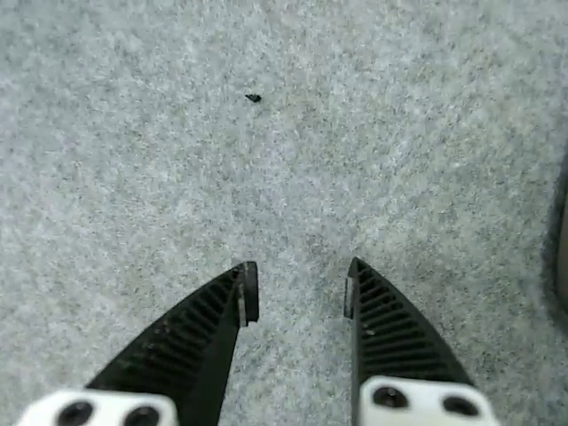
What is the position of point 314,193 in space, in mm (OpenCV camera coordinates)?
(17, -6, 167)

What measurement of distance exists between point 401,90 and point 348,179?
0.136 ft

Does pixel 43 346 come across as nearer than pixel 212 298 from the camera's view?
No

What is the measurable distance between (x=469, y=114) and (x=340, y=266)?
0.079 metres

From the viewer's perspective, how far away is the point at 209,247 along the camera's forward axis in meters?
0.172

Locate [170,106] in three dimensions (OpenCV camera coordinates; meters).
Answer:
(-0.043, -0.043, 0.172)

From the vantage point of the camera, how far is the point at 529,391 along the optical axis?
16.2 centimetres

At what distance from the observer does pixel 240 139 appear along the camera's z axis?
16.9 centimetres

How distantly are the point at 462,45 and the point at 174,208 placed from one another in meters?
0.134

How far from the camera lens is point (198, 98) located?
0.171 m

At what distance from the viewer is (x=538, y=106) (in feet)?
0.517

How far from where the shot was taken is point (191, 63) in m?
0.170

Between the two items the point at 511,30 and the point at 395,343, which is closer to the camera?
the point at 395,343

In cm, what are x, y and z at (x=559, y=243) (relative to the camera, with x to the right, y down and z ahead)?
(11.0, 1.4, 15.5)

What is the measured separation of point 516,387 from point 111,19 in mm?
226

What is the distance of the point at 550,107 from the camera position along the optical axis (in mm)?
157

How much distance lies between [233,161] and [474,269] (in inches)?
4.21

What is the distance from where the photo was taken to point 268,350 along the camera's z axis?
171 millimetres

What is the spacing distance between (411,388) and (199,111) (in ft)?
0.439

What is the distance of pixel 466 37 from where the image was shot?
15.9cm

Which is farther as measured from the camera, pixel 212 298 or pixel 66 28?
pixel 66 28
